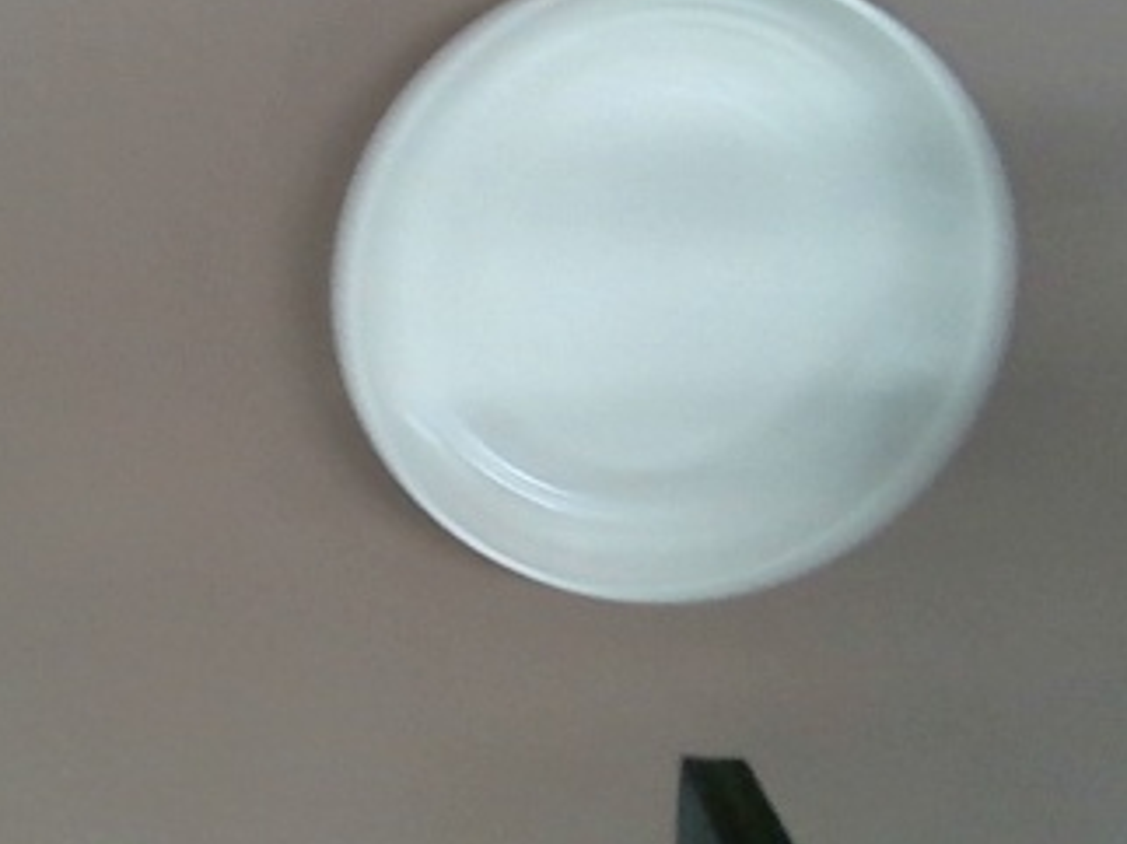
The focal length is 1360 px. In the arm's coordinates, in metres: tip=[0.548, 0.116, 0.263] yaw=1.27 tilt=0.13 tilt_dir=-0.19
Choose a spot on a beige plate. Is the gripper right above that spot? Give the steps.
Beige plate: pixel (677, 274)
Going straight down, the gripper lands at: (322, 275)
Gap right in the picture ≈ 0.109 m
Gap up in the picture ≈ -0.002 m
Picture right, in the arm's axes = (cos(yaw), sin(yaw)) = (cos(1.27), sin(1.27)) = (0.296, 0.955)
Picture up, in the arm's axes = (-sin(yaw), cos(yaw)) = (-0.955, 0.296)
Move = gap right * picture right + gap up * picture up = 0.109 * (0.296, 0.955) + (-0.002) * (-0.955, 0.296) = (0.034, 0.104) m
Target = tip + move = (0.548, 0.116) + (0.034, 0.104) = (0.582, 0.220) m
Distance to move = sqrt(0.034^2 + 0.104^2) = 0.109 m
Lined up (within 0.02 m)? 0.109 >= 0.02, so no
